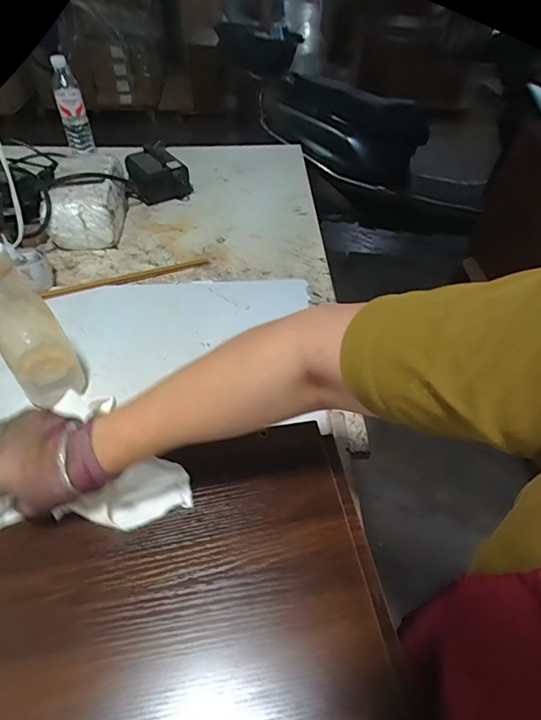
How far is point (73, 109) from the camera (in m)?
1.115
